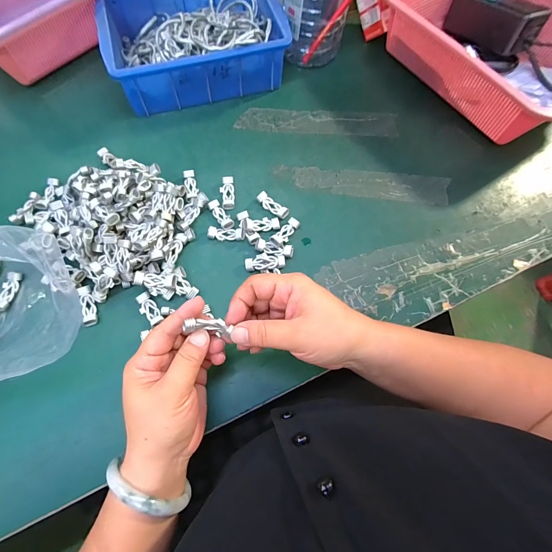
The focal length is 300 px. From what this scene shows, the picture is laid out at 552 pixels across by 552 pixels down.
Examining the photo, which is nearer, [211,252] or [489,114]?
[211,252]

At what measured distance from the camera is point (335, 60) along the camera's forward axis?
47.9 centimetres

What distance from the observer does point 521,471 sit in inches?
7.09

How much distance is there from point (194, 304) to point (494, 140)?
458 millimetres

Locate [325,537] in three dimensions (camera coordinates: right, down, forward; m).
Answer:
(0.025, 0.135, 0.158)

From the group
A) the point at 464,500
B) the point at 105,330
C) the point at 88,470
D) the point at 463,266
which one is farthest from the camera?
the point at 463,266

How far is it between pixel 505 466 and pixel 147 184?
385mm

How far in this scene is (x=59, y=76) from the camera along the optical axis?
1.453 feet

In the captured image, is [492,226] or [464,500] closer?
[464,500]

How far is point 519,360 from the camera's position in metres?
0.272

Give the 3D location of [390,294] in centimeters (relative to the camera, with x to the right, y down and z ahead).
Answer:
(13.0, 2.1, 35.2)

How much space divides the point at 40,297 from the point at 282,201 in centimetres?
29.8

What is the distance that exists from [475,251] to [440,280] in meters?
0.064

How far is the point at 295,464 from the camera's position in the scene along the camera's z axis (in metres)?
0.198

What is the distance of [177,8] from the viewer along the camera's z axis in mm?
447

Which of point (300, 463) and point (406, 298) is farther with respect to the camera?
point (406, 298)

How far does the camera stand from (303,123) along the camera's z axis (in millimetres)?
434

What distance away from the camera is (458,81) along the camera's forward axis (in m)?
0.409

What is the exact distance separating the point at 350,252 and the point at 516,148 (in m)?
0.301

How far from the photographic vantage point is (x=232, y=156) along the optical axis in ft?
1.340

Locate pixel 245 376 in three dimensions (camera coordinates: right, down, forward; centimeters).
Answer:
(-3.3, 10.5, 31.3)

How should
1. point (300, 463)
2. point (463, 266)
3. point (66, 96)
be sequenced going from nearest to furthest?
point (300, 463), point (463, 266), point (66, 96)

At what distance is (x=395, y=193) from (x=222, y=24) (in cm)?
32.5
